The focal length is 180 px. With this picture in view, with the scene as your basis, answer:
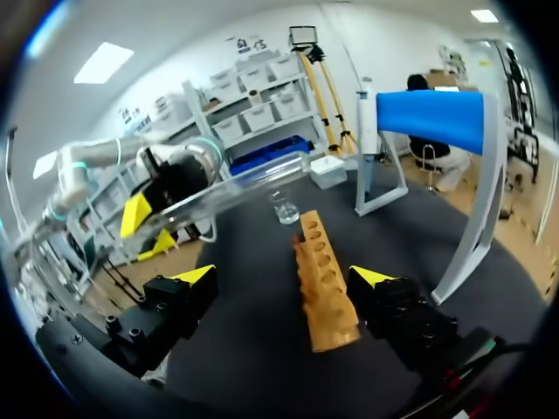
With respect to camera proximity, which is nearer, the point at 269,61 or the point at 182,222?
the point at 182,222

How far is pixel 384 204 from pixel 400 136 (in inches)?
104.16

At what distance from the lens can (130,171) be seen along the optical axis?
5.612 feet

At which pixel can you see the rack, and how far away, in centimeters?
(319, 279), 21.8 centimeters

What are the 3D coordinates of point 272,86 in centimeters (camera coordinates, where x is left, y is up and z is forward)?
(10.2, 117.4, 157.7)

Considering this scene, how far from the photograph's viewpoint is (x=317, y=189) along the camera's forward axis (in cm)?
62.1

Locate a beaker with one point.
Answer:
(284,209)

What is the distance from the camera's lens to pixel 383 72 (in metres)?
1.919

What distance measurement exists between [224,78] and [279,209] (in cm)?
180.0

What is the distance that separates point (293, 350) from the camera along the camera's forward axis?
0.683 feet

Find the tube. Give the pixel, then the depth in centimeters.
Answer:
[228,193], 12.7 centimeters

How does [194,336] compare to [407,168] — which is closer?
[194,336]

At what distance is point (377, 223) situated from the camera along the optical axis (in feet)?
1.237

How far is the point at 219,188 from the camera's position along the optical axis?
125 millimetres

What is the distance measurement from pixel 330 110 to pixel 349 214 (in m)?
2.098

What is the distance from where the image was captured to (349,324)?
15.0 cm

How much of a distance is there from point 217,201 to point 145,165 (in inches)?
5.07

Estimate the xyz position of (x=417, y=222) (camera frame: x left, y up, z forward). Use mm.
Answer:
(-293, -39, 322)

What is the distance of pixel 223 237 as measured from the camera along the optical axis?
1.867 feet

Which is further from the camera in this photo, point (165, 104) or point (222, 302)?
point (165, 104)
